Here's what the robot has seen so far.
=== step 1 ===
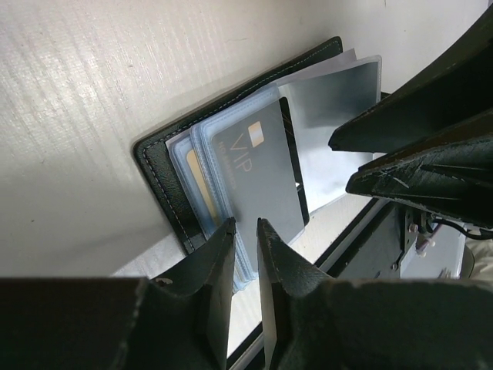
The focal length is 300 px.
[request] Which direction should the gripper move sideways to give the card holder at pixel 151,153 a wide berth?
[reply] right
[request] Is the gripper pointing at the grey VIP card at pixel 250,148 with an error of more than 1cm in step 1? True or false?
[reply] true
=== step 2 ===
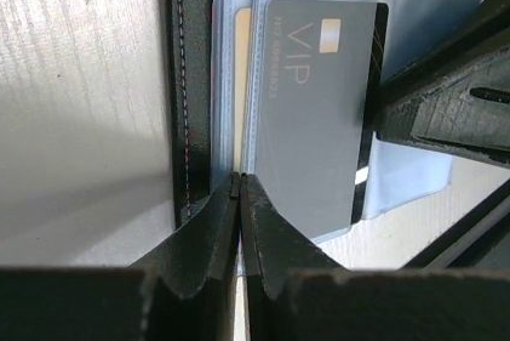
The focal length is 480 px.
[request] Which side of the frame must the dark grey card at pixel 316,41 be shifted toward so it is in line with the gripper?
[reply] left
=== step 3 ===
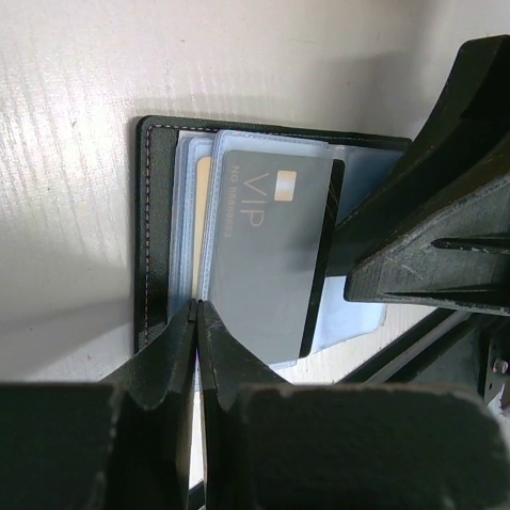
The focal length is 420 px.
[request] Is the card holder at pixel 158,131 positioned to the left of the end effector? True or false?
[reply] true
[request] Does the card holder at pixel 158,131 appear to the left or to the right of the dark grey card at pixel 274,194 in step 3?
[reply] left
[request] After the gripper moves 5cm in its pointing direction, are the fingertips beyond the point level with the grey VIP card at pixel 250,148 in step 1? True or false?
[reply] true
